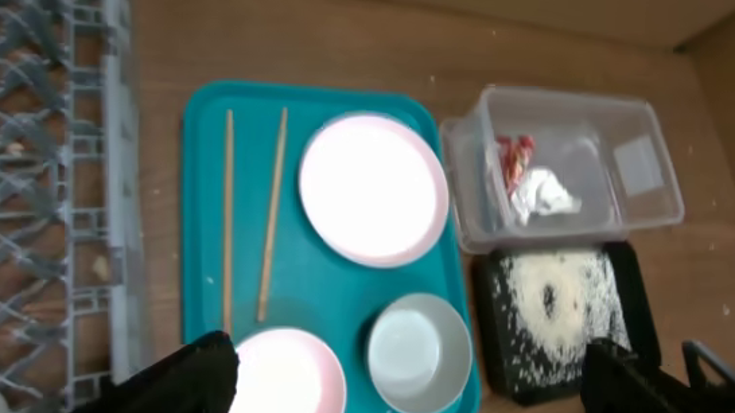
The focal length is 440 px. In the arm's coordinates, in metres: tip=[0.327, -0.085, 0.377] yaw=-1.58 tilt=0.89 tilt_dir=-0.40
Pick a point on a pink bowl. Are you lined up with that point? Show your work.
Pink bowl: at (288, 406)
Spot straight below the gripper: (235, 354)
Error right in the image ≈ 0.052 m
Error up in the image ≈ -0.047 m
Image right, in the arm's axes = (cos(yaw), sin(yaw)) = (cos(-1.58), sin(-1.58)) = (-0.009, -1.000)
Image up, in the arm's axes = (-sin(yaw), cos(yaw)) = (1.000, -0.009)
Move = error right × image right + error up × image up = 0.052 × (-0.009, -1.000) + (-0.047) × (1.000, -0.009) = (-0.047, -0.052) m
Goal = tip + move = (0.327, -0.085) + (-0.047, -0.052) = (0.280, -0.137) m
Length of the move = √((-0.047)² + (-0.052)²) = 0.070 m
Lined up (within 0.02 m)? 0.070 ≥ 0.02, so no
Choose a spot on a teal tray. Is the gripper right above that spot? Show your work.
Teal tray: at (330, 293)
Spot straight below the gripper: (235, 354)
Error right in the image ≈ 0.088 m
Error up in the image ≈ 0.064 m
Image right, in the arm's axes = (cos(yaw), sin(yaw)) = (cos(-1.58), sin(-1.58)) = (-0.009, -1.000)
Image up, in the arm's axes = (-sin(yaw), cos(yaw)) = (1.000, -0.009)
Move = error right × image right + error up × image up = 0.088 × (-0.009, -1.000) + 0.064 × (1.000, -0.009) = (0.063, -0.089) m
Goal = tip + move = (0.327, -0.085) + (0.063, -0.089) = (0.390, -0.174) m
Length of the move = √(0.063² + (-0.089)²) = 0.109 m
Lined up (within 0.02 m)? 0.109 ≥ 0.02, so no
